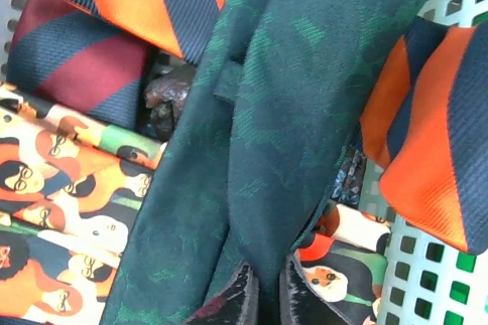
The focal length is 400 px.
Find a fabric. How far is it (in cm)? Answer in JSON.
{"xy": [62, 44], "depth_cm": 15.1}
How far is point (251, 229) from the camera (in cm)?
12.7
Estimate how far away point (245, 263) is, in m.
0.131
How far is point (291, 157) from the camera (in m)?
0.130
